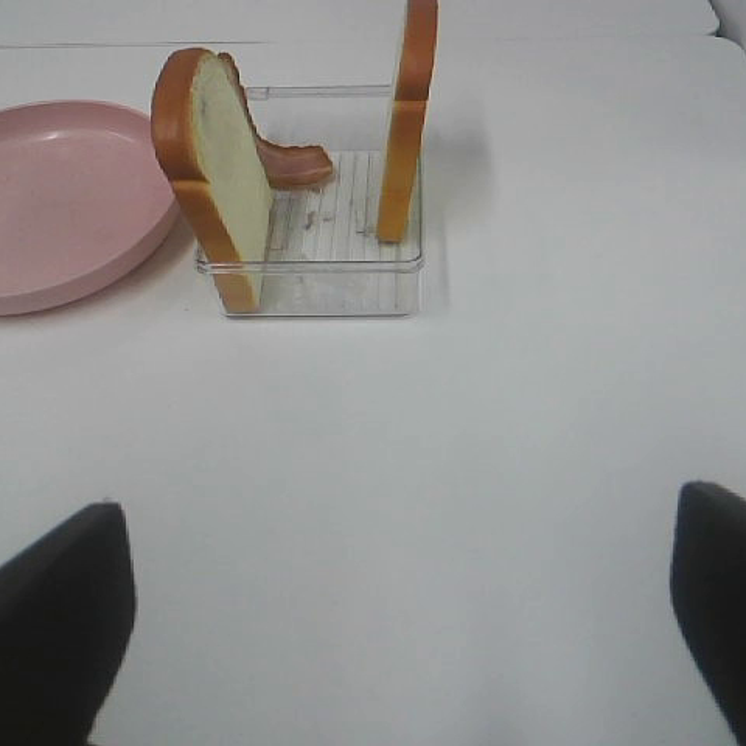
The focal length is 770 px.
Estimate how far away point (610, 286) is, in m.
0.488
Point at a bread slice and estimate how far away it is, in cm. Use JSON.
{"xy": [199, 123], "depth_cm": 39.9}
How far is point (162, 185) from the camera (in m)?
0.550
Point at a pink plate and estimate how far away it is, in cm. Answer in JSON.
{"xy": [34, 202], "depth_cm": 54.7}
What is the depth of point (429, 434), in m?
0.418
